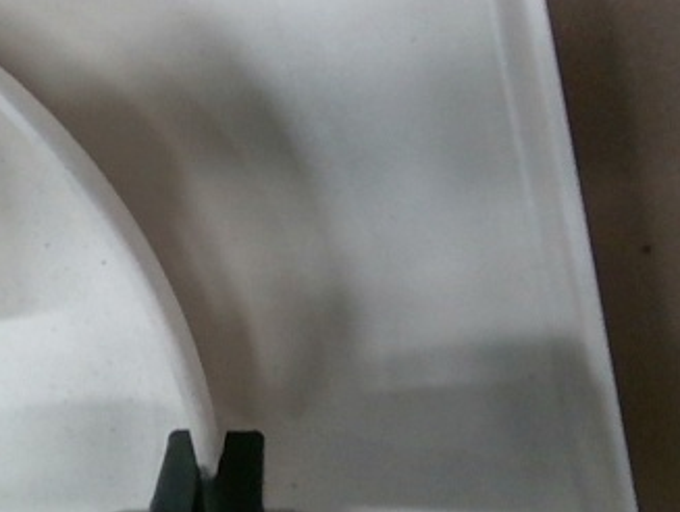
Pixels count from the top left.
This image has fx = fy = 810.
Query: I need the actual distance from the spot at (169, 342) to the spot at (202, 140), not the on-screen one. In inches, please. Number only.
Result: 1.6
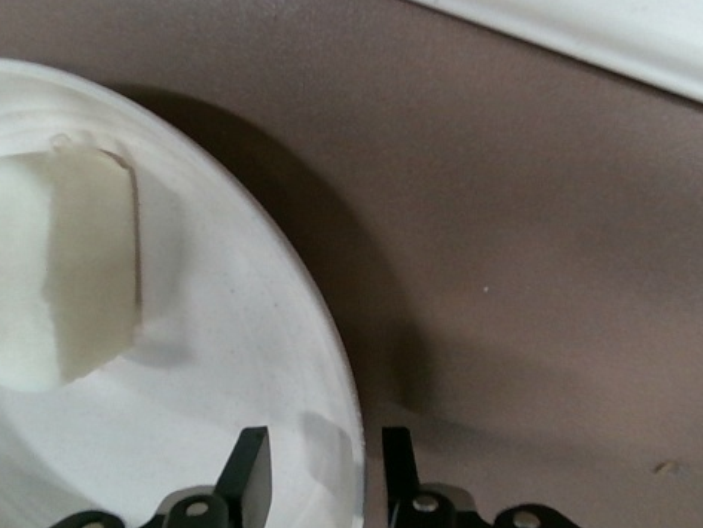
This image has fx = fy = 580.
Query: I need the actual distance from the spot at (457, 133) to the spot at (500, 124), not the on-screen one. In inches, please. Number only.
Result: 0.4
